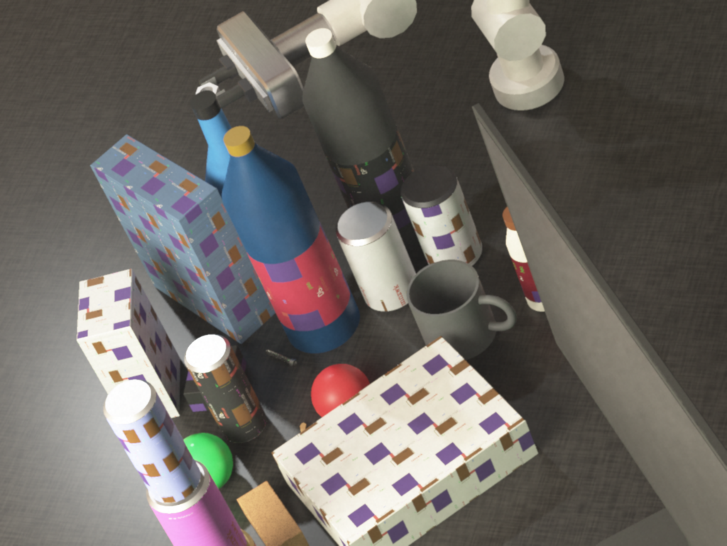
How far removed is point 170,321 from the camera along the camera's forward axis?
9.086ft

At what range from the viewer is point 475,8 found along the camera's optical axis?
2.790 meters

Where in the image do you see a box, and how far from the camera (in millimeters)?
[184, 237], 2589 millimeters

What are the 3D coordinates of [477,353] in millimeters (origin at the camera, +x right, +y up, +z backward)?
(127, -90, -2591)

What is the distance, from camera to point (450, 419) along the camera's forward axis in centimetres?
246.3

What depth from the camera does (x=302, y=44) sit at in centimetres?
269.6

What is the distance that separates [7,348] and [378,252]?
1.675ft

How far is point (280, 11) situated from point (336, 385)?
741 millimetres

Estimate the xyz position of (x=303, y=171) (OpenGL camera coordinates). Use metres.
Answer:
(-0.074, 0.125, -2.878)

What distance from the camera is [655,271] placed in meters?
2.599

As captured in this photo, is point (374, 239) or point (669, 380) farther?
point (374, 239)

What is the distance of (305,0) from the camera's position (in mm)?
3103

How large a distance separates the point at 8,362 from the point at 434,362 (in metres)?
0.577

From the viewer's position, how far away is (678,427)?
1.937 m

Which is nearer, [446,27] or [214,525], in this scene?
[214,525]

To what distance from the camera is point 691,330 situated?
2527 millimetres

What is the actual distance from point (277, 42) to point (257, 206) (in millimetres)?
279

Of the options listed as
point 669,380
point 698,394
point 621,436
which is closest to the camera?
point 669,380
